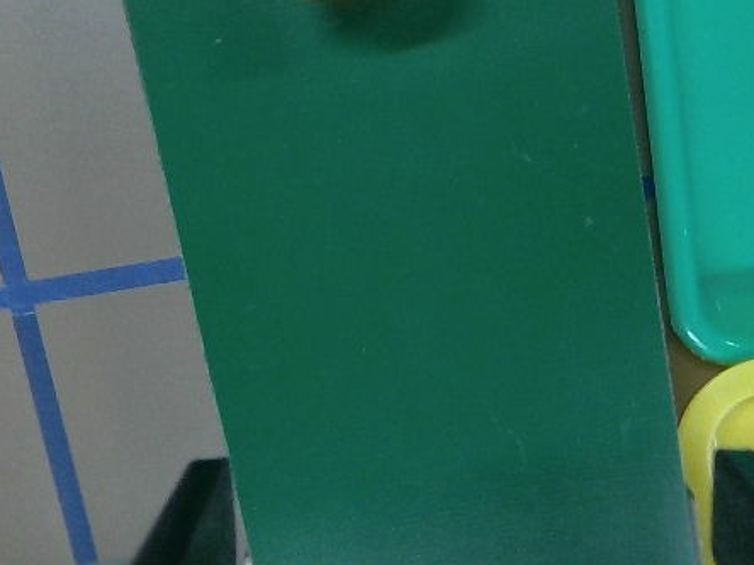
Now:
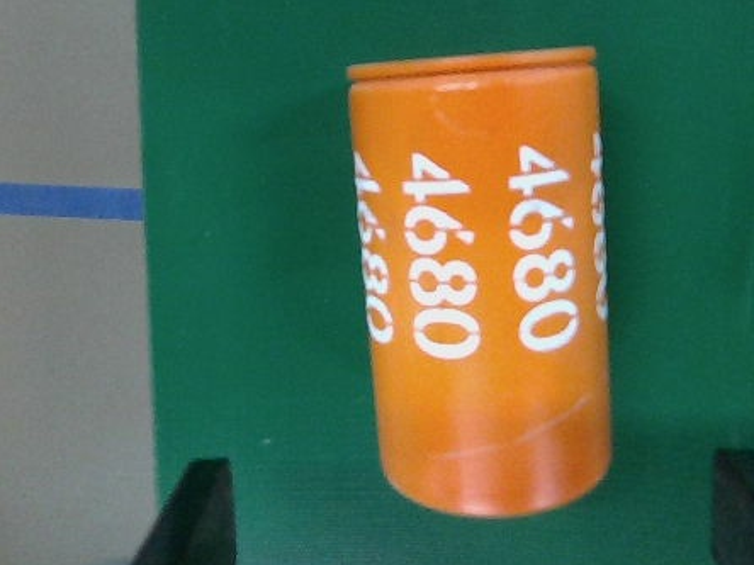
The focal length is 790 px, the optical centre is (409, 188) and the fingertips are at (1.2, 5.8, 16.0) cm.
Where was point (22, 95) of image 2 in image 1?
[70, 206]
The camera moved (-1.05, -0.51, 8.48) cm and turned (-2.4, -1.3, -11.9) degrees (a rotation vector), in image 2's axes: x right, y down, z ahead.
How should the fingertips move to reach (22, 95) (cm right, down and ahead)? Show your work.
In image 1: (70, 206)
Lens distortion: small
Corrected for the turn = (70, 206) rotated by (2.4, 1.3, 11.9) degrees = (97, 105)
Disparity in x = 97 - 22 = 75 px
Pixels from centre = 97 - 409 = -312 px
Depth = (focal length * move right - pixels from centre * move ahead) / disparity = (790 * (-1.05) - (-312) * 8.48) / 75 = (-829.5 - (-2645.76)) / 75 = 1816.26 / 75 = 24.2 cm
Right of the camera = (x - centre x) * depth / focal length = (22 - 409) * 24.2 / 790 = -11.9 cm
Down from the camera = (y - centre y) * depth / focal length = (95 - 188) * 24.2 / 790 = -2.8 cm
Offset = (right, down, depth) - fingertips = (-11.9, -2.8, 24.2) - (1.2, 5.8, 16.0) = (-13.1, -8.6, 8.2) cm
Between the fingers? no
